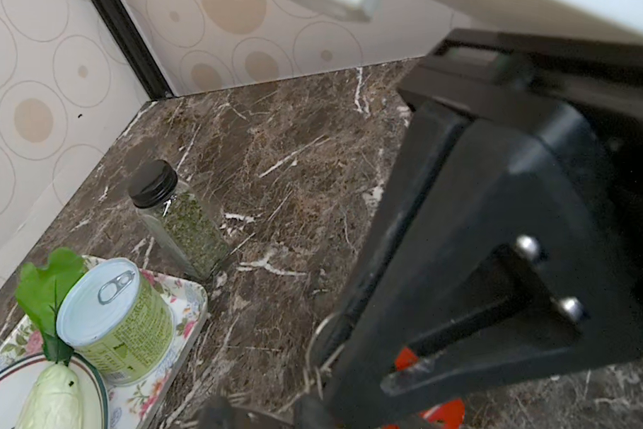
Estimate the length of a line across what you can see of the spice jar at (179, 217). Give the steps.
True span ≈ 5.2 cm
Edges: (156, 239), (202, 197)
Apparent span = √((202 - 156)² + (239 - 197)²) = 62 px
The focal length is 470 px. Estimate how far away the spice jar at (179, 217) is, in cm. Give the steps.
Depth = focal length · true span / apparent span = 470 · 5.2 / 62 = 39.4 cm
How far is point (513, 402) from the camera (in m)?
0.27
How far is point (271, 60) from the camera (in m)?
0.74
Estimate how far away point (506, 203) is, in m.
0.10
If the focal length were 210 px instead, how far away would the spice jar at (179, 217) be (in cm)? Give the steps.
Depth = focal length · true span / apparent span = 210 · 5.2 / 62 = 17.6 cm
